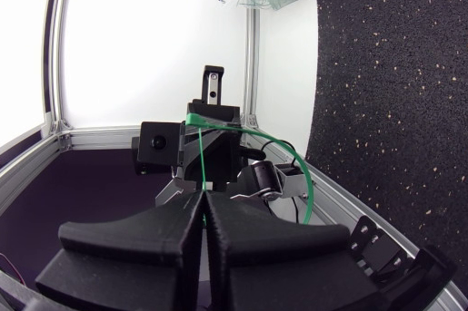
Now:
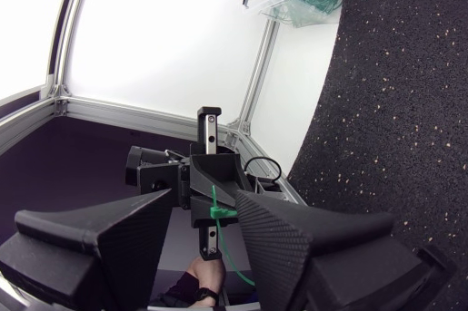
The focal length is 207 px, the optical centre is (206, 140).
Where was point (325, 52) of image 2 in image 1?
[311, 25]
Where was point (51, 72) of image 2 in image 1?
[48, 110]
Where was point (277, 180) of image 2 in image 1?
[295, 163]
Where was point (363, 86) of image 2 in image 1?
[356, 47]
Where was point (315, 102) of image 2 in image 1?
[314, 75]
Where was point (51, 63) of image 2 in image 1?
[45, 100]
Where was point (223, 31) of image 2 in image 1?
[206, 31]
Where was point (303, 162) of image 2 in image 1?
[317, 139]
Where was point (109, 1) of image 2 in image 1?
[88, 28]
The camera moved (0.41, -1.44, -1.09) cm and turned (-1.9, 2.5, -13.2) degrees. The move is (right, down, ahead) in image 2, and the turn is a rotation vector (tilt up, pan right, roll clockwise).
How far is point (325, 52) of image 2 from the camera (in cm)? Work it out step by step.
In image 1: (311, 25)
Lens distortion: too large to triangulate
Depth by eye ≈ 41.4 cm
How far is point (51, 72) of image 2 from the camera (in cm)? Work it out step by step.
In image 1: (48, 110)
Lens distortion: too large to triangulate
Depth by eye ≈ 58.0 cm
